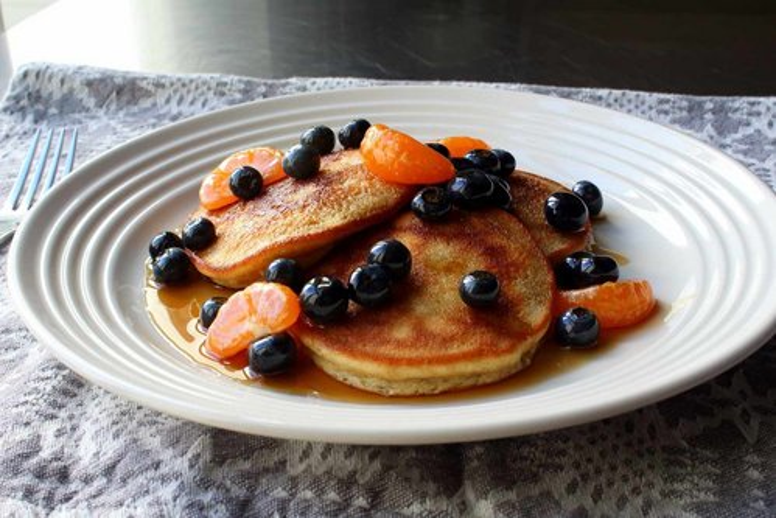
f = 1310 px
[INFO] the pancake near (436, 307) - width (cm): 8
